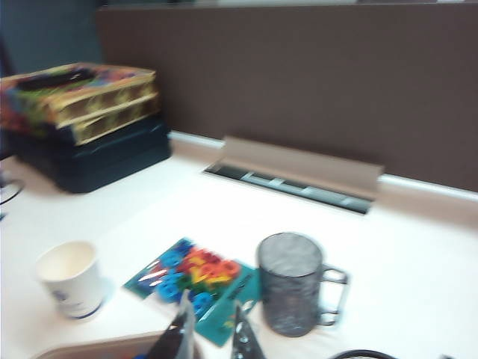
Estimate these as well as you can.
Where the paper cup is the reference, is the mug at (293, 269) right or left of it in the photo? right
Suppose the gripper extends 60 cm forward. Do the fingertips end up short of the point level with the paper cup? (yes/no) no
